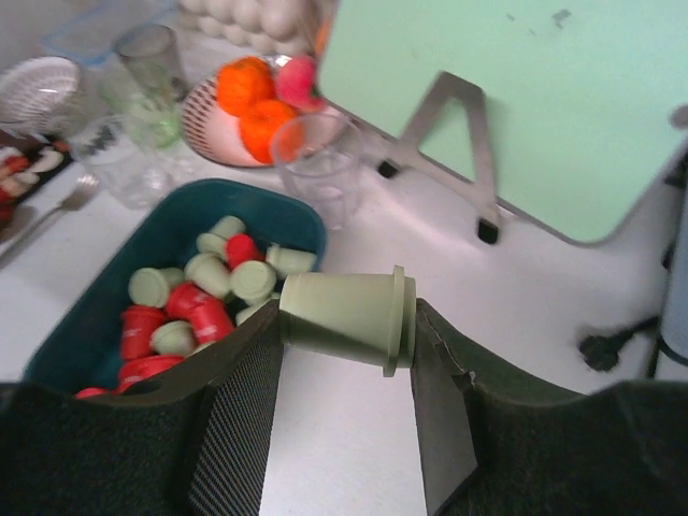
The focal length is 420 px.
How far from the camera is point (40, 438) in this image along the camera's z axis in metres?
0.037

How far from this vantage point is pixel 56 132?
1.625 feet

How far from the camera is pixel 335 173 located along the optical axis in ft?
1.168

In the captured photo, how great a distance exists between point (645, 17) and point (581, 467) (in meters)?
0.359

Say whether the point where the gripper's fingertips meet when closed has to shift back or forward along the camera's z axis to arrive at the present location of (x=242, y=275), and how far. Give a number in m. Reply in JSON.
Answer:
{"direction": "forward", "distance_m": 0.210}

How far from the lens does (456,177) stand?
0.397 m

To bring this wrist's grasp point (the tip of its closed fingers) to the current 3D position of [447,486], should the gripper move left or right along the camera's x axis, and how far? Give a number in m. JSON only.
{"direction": "right", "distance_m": 0.026}

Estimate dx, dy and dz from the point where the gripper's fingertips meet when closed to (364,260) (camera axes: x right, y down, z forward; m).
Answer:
(0.023, -0.018, 0.264)

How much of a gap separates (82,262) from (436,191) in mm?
375

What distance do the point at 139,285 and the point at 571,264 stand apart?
39.4 cm

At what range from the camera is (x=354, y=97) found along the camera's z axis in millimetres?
432

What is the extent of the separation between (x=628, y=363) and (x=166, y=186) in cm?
47.8

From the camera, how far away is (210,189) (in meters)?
0.396

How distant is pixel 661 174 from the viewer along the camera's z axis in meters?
0.310

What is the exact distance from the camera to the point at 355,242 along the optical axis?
0.425 m

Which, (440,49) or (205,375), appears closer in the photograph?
(205,375)

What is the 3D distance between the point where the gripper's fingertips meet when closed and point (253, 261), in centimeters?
22.8

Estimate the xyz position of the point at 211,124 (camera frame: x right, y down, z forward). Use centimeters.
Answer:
(-16.5, -16.6, 51.2)

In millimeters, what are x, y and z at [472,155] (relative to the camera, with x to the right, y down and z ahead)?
(110, -93, 371)

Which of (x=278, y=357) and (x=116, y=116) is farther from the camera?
(x=116, y=116)

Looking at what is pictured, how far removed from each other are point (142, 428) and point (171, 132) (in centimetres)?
51.6

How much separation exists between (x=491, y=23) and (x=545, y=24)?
4.2 cm

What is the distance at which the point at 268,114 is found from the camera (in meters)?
0.449

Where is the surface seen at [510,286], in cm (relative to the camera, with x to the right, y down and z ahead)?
(15.1, 2.4, 39.1)

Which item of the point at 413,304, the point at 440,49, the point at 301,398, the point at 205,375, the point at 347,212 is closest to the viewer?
the point at 205,375

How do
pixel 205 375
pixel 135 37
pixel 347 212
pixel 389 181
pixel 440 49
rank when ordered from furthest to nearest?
pixel 135 37, pixel 389 181, pixel 347 212, pixel 440 49, pixel 205 375
